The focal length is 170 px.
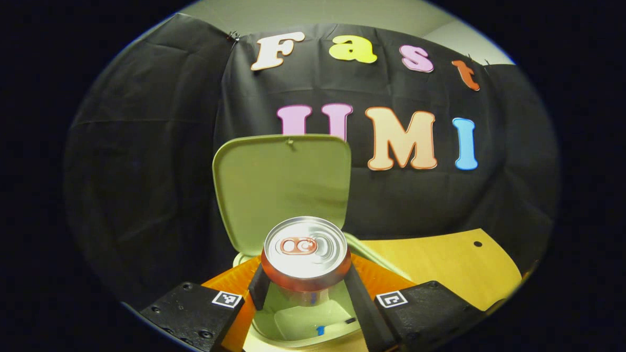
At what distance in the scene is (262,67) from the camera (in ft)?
1.969

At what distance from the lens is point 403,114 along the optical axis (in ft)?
1.872

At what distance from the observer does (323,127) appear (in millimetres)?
623

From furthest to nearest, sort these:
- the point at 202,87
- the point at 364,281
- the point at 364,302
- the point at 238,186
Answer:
1. the point at 202,87
2. the point at 238,186
3. the point at 364,281
4. the point at 364,302

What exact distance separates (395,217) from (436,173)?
28.8cm

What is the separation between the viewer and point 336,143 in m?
0.217

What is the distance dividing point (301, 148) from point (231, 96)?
2.283 feet

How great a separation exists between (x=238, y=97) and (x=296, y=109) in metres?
0.302

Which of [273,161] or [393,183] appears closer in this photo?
[273,161]

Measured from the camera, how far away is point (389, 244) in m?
0.555

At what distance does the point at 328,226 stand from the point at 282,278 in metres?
0.049

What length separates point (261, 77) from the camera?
60.9 cm

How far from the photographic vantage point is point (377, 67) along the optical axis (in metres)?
0.539

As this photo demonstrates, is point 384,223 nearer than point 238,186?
No

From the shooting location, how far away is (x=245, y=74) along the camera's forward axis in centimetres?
61.1

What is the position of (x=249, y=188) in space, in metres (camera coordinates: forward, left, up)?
(0.191, 0.077, -0.017)

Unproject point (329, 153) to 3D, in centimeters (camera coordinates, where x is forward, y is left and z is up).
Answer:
(21.8, -2.2, 3.4)

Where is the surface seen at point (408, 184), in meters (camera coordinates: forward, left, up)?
(0.619, -0.401, -0.036)

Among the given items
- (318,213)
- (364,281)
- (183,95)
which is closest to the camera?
(364,281)

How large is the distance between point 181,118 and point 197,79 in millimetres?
224

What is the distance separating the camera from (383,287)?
6.9cm

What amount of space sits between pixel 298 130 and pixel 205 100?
1.520 ft
